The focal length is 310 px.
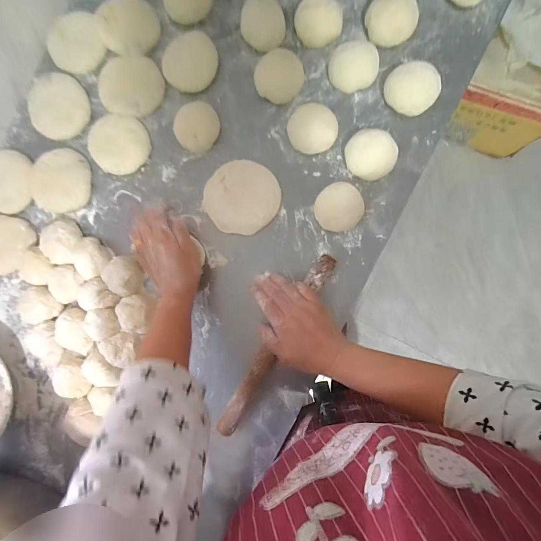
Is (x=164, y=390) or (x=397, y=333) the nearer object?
(x=164, y=390)

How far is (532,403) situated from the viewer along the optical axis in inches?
10.43

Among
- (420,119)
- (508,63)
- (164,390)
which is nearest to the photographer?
(164,390)

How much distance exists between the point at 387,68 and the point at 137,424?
21.97 inches

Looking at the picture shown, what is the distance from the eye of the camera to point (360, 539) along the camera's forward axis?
0.538 ft

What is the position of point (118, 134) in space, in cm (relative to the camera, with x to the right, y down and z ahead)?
(-22.5, -19.9, 47.2)

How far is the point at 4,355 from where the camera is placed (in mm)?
465

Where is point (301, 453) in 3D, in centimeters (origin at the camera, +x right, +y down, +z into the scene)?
(2.6, 15.5, 25.3)

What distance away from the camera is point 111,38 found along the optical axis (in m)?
0.490

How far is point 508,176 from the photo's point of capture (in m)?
1.285

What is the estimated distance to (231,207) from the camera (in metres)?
0.468

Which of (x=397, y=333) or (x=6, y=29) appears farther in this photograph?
(x=397, y=333)

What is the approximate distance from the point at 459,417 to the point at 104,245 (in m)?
0.501

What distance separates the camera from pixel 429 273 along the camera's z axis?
122.5 cm

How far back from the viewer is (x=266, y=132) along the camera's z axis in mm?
483

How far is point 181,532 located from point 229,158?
1.467 feet

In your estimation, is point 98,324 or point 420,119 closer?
point 98,324

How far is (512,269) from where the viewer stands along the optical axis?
1.236 meters

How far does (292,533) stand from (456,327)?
1.251 m

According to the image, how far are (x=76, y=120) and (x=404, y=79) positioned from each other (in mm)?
479

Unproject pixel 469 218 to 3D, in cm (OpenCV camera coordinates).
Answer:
(75.5, -19.1, 125.0)

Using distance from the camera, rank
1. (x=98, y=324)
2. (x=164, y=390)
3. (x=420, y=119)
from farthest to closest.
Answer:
(x=420, y=119), (x=98, y=324), (x=164, y=390)

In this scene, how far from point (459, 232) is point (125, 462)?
52.54 inches
